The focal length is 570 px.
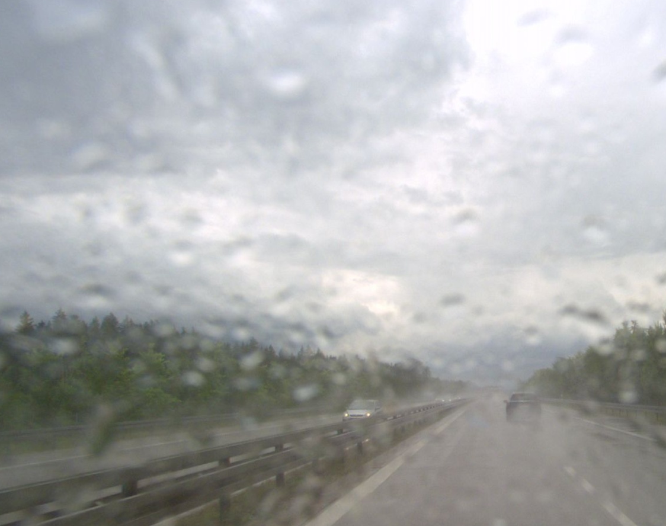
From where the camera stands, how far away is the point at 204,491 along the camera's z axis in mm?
6600

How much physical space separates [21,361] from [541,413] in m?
22.9

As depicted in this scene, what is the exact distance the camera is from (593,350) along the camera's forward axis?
3794 cm

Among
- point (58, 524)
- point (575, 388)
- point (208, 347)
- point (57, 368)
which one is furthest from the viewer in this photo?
point (208, 347)

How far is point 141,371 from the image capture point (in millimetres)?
35804

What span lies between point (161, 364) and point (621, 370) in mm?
29628

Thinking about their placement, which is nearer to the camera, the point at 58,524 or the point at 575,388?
the point at 58,524

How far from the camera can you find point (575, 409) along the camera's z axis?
3756cm

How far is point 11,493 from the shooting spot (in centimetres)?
451

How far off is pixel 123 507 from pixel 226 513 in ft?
8.45

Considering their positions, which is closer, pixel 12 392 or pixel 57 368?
pixel 12 392

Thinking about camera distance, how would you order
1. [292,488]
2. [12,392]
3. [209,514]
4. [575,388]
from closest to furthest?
1. [209,514]
2. [292,488]
3. [12,392]
4. [575,388]

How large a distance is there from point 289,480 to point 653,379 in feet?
105

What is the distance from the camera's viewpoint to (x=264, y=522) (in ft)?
22.9

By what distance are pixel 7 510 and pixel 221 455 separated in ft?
11.3

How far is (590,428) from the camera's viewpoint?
121ft

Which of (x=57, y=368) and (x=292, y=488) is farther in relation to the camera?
(x=57, y=368)

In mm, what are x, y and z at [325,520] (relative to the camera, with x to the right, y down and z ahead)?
(-119, 3069, 6781)

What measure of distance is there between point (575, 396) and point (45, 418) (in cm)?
3092

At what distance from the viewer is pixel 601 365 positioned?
123 feet

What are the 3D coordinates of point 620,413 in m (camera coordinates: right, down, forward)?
(20.11, 10.10, 36.19)

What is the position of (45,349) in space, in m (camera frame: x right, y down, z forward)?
(-12.14, 4.16, 29.18)

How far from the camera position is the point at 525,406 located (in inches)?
973
